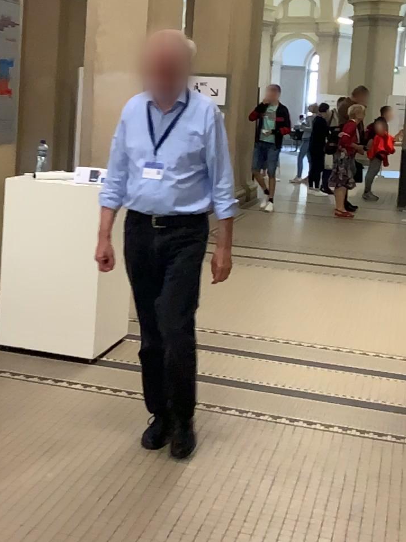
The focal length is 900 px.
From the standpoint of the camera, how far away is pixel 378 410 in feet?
15.4

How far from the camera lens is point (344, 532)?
334 cm

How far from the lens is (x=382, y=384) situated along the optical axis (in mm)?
4983

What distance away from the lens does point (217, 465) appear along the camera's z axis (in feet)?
12.6

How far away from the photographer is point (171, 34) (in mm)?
3635

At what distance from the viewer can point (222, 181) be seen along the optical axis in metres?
3.89

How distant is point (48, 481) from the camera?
3.53 meters

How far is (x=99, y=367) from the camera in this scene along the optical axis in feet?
16.3

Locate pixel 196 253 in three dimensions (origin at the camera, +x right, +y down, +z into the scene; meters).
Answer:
(-0.03, -0.07, 3.81)

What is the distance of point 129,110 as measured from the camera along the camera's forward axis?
12.7 ft
